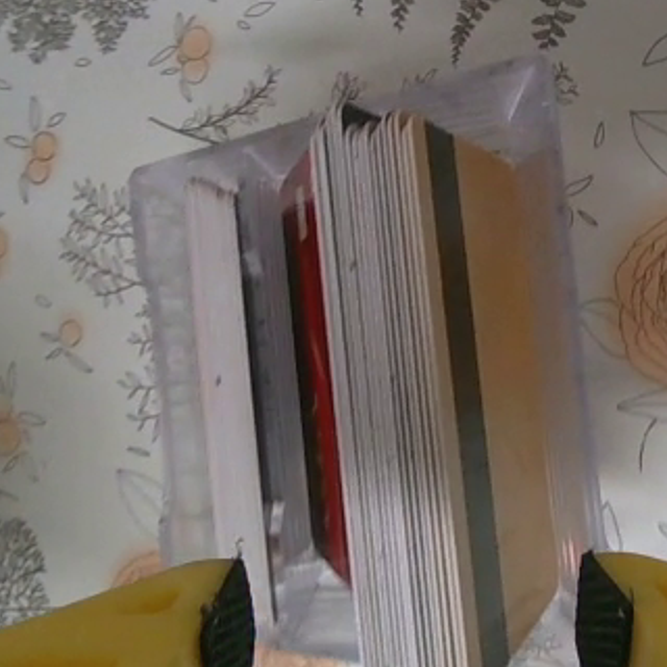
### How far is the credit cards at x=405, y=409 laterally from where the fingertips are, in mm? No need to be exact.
1 mm to the left

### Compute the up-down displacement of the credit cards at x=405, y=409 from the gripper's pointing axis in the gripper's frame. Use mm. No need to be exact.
6 mm up

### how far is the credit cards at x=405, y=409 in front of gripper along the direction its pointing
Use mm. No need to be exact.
29 mm

